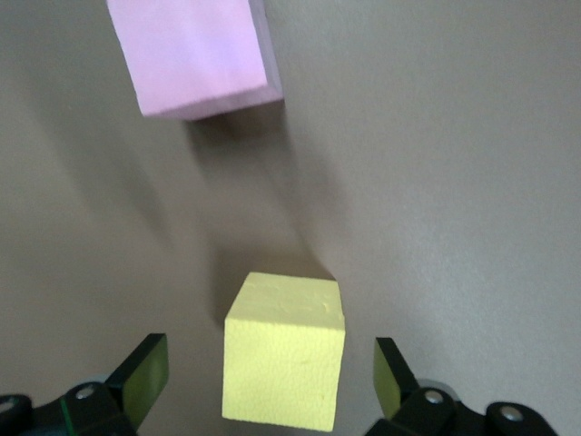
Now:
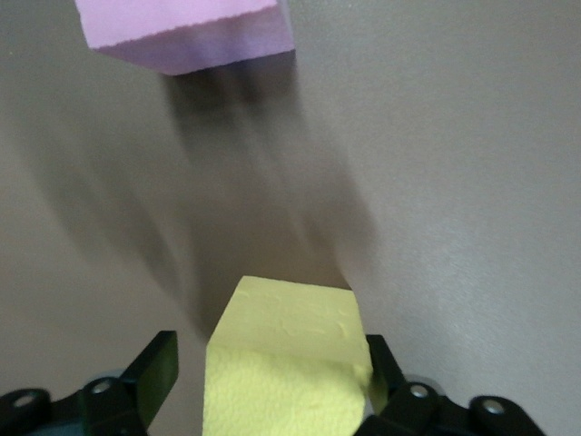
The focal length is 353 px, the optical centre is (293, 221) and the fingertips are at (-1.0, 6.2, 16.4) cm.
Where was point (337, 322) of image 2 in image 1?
[322, 302]
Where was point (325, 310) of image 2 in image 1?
[313, 295]
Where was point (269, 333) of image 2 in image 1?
[270, 310]
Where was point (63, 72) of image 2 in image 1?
[108, 120]
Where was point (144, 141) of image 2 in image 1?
[170, 169]
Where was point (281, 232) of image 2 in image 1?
[279, 237]
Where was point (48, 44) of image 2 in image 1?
[98, 100]
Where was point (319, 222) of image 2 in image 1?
[308, 227]
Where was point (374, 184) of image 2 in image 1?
[358, 193]
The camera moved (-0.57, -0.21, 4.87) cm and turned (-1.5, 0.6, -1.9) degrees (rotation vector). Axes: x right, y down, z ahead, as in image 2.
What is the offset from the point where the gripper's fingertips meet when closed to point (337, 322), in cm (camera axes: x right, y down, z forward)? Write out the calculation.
Match in image 1: (322, 302)
Lens distortion: small
With the camera's turn undone = (322, 302) rotated by (1.5, -0.6, 1.9) degrees = (316, 293)
Parallax in y = 293 - 322 = -29 px
Pixels from centre = 293 - 221 = 72 px
Depth = (focal length · move down - pixels from centre · move ahead) / parallax = (353 · (-0.21) - 72 · 4.87) / (-29) = (-74.13 - 350.64) / (-29) = -424.77 / (-29) = 14.6 cm
Right of the camera = (x - centre x) · depth / focal length = (337 - 293) · 14.6 / 353 = 1.8 cm
Down from the camera = (y - centre y) · depth / focal length = (322 - 221) · 14.6 / 353 = 4.2 cm
From the fingertips = (right, down, depth) - fingertips = (1.8, 4.2, 14.6) - (-1.0, 6.2, 16.4) = (2.8, -2.0, -1.8) cm
Between the fingers? no
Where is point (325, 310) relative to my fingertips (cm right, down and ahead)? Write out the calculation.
Match in image 1: (313, 295)
Lens distortion: small
With the camera's turn undone = (313, 295) rotated by (1.5, -0.6, 1.9) degrees = (307, 286)
Parallax in y = 286 - 310 = -24 px
Pixels from centre = 286 - 221 = 65 px
Depth = (focal length · move down - pixels from centre · move ahead) / parallax = (353 · (-0.21) - 65 · 4.87) / (-24) = (-74.13 - 316.55) / (-24) = -390.68 / (-24) = 16.3 cm
Right of the camera = (x - centre x) · depth / focal length = (325 - 293) · 16.3 / 353 = 1.5 cm
Down from the camera = (y - centre y) · depth / focal length = (310 - 221) · 16.3 / 353 = 4.1 cm
From the fingertips = (right, down, depth) - fingertips = (1.5, 4.1, 16.3) - (-1.0, 6.2, 16.4) = (2.5, -2.1, -0.1) cm
Between the fingers? no
